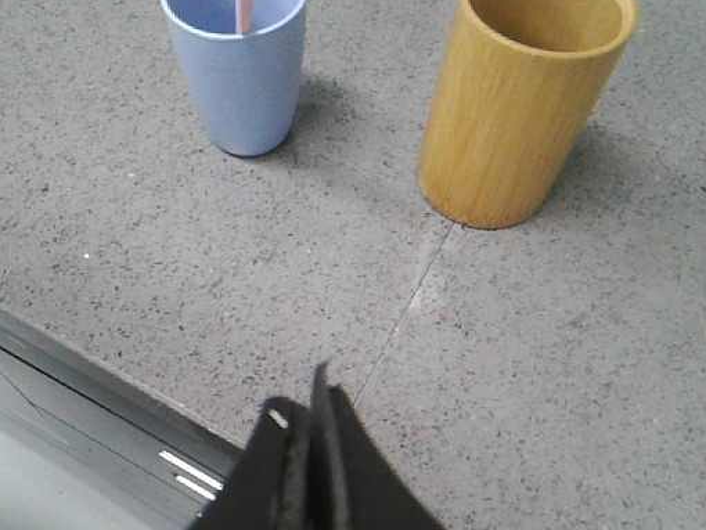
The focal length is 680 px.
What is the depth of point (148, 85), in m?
0.47
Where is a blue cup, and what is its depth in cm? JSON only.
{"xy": [241, 78], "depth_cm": 36.2}
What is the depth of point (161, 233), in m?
0.41
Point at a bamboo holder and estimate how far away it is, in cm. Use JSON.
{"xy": [546, 20], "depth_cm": 36.2}
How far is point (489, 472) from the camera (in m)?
0.33
